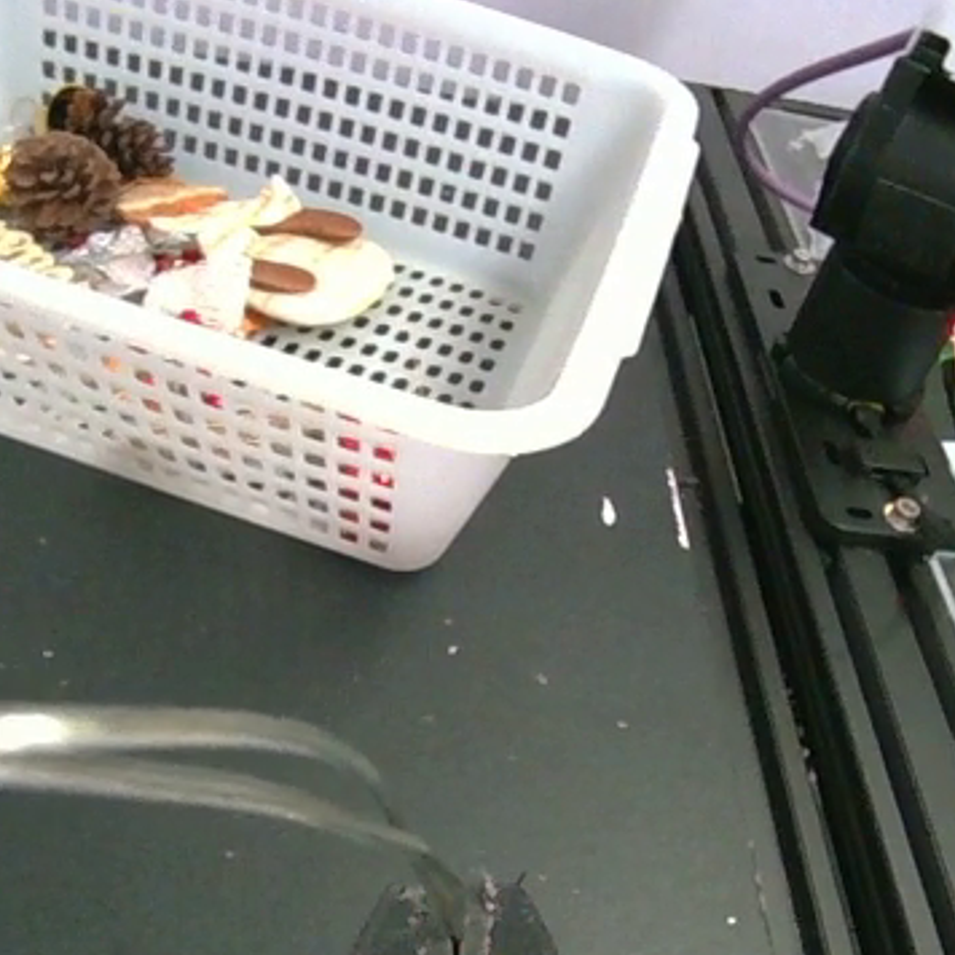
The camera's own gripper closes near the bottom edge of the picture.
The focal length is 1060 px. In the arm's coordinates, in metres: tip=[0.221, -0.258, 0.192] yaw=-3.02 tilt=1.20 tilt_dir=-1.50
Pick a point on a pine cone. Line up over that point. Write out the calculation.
Pine cone: at (63, 183)
Spot straight below the gripper: below the picture
Gap right in the picture ≈ -0.150 m
Gap up in the picture ≈ 0.368 m
Picture right, in the arm's axes = (cos(yaw), sin(yaw)) = (cos(-3.02), sin(-3.02)) = (-0.993, -0.121)
Picture up, in the arm's axes = (-sin(yaw), cos(yaw)) = (0.121, -0.993)
Move = gap right * picture right + gap up * picture up = -0.150 * (-0.993, -0.121) + 0.368 * (0.121, -0.993) = (0.193, -0.347) m
New position = tip + move = (0.221, -0.258) + (0.193, -0.347) = (0.414, -0.605) m
Length of the move = sqrt(0.193^2 + (-0.347)^2) = 0.397 m
Already lined up (within 0.02 m)? 0.397 >= 0.02, so no
